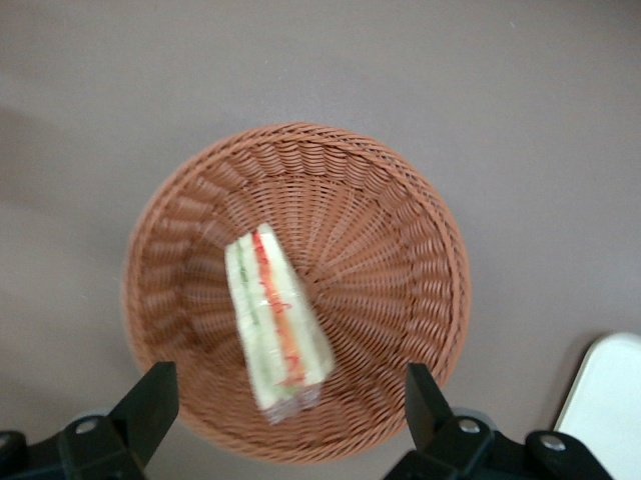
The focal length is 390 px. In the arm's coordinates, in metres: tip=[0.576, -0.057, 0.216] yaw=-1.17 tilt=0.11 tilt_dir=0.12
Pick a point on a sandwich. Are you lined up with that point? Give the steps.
Sandwich: pixel (275, 320)
Spot straight below the gripper: (301, 303)
Gap right in the image: about -0.019 m
Gap up in the image: about -0.011 m
Image right, in the arm's axes = (cos(yaw), sin(yaw)) = (cos(-1.17), sin(-1.17)) = (0.390, -0.921)
Image up, in the arm's axes = (-sin(yaw), cos(yaw)) = (0.921, 0.390)
Move = gap right * image right + gap up * image up = -0.019 * (0.390, -0.921) + (-0.011) * (0.921, 0.390) = (-0.018, 0.013) m
New position = tip + move = (0.576, -0.057) + (-0.018, 0.013) = (0.558, -0.044) m
Distance to move = sqrt((-0.018)^2 + 0.013^2) = 0.022 m
Lined up (within 0.02 m)? 0.022 >= 0.02, so no
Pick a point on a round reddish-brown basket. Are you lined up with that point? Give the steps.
Round reddish-brown basket: pixel (401, 250)
Spot straight below the gripper: (301, 303)
Gap right in the image: about 0.093 m
Gap up in the image: about 0.035 m
Image right, in the arm's axes = (cos(yaw), sin(yaw)) = (cos(-1.17), sin(-1.17)) = (0.390, -0.921)
Image up, in the arm's axes = (-sin(yaw), cos(yaw)) = (0.921, 0.390)
Move = gap right * image right + gap up * image up = 0.093 * (0.390, -0.921) + 0.035 * (0.921, 0.390) = (0.069, -0.072) m
New position = tip + move = (0.576, -0.057) + (0.069, -0.072) = (0.645, -0.129) m
Distance to move = sqrt(0.069^2 + (-0.072)^2) = 0.100 m
Lined up (within 0.02 m)? 0.100 >= 0.02, so no
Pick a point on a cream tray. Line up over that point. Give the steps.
Cream tray: pixel (611, 400)
Spot straight below the gripper: (301, 303)
Gap right in the image: about 0.315 m
Gap up in the image: about -0.125 m
Image right, in the arm's axes = (cos(yaw), sin(yaw)) = (cos(-1.17), sin(-1.17)) = (0.390, -0.921)
Image up, in the arm's axes = (-sin(yaw), cos(yaw)) = (0.921, 0.390)
Move = gap right * image right + gap up * image up = 0.315 * (0.390, -0.921) + (-0.125) * (0.921, 0.390) = (0.008, -0.339) m
New position = tip + move = (0.576, -0.057) + (0.008, -0.339) = (0.584, -0.396) m
Distance to move = sqrt(0.008^2 + (-0.339)^2) = 0.339 m
Lined up before moving (within 0.02 m)? 0.339 >= 0.02, so no
